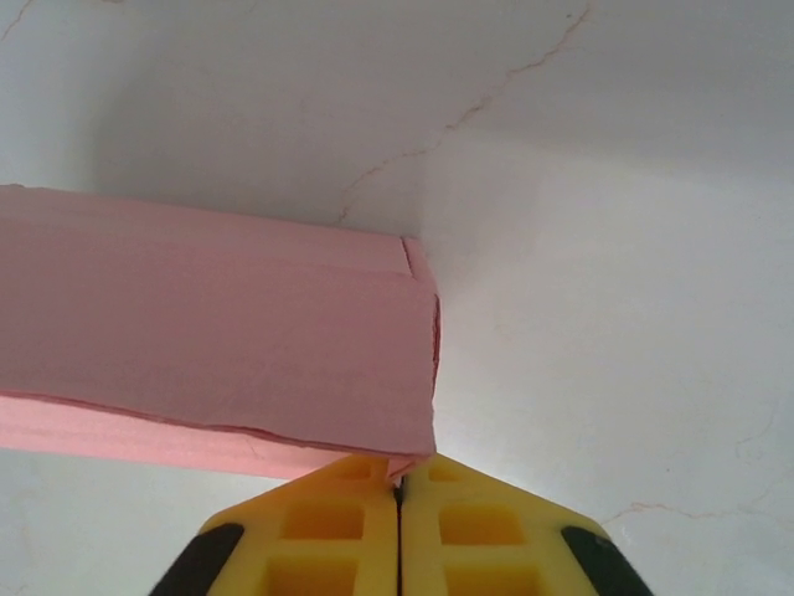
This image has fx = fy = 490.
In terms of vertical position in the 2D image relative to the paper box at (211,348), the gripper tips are further down.
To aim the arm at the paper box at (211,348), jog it 3.6 centimeters left and 2.3 centimeters up.
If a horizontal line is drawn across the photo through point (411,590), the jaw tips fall above it.
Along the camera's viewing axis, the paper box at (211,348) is 9.1 centimeters out.
